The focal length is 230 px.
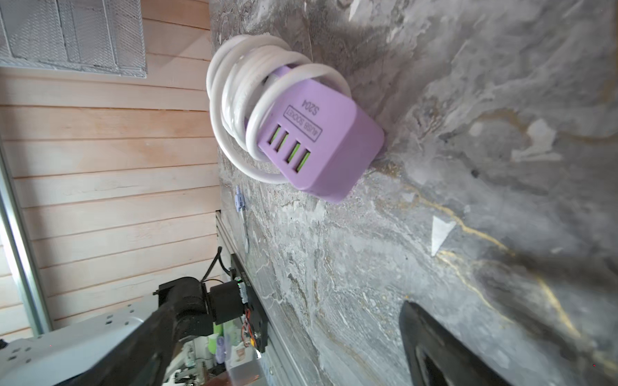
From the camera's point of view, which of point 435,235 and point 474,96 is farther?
point 435,235

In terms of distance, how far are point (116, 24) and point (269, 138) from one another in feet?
1.613

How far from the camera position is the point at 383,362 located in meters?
0.160

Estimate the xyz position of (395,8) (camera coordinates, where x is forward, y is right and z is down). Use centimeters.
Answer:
(11.8, 4.3, -8.7)

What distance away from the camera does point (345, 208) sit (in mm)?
173

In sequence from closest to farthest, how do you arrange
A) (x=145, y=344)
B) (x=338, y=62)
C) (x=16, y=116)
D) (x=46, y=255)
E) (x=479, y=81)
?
(x=145, y=344)
(x=479, y=81)
(x=338, y=62)
(x=16, y=116)
(x=46, y=255)

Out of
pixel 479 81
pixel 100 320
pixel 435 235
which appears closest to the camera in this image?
pixel 479 81

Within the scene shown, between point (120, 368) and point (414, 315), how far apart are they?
0.096 metres

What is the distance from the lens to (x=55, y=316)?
0.545 metres

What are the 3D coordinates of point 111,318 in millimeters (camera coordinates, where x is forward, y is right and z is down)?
(318, -286, 169)

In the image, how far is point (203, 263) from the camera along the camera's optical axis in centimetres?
70.2

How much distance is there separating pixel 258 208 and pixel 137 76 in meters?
0.371

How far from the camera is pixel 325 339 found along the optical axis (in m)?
0.222

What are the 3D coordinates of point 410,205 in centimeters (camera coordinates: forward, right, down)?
(12.7, 5.3, 0.6)

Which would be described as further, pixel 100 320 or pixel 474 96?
pixel 100 320

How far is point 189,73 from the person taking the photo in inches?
20.95

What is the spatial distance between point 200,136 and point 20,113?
1.100ft

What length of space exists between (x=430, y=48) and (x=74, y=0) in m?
0.582

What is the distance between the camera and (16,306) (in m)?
0.483

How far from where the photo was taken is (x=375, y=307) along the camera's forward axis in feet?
0.525

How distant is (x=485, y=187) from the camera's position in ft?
0.320

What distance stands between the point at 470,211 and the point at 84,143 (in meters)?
0.685

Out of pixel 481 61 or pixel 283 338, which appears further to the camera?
pixel 283 338
